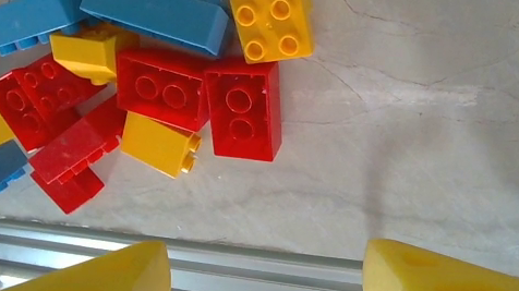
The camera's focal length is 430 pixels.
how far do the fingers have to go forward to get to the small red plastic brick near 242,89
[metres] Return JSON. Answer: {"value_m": 0.115}
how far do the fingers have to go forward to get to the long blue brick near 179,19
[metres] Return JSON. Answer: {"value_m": 0.114}
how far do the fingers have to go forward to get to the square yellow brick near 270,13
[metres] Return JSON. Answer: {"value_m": 0.111}
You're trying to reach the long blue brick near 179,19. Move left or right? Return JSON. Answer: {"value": "left"}
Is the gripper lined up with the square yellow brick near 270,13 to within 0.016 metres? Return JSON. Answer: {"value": false}
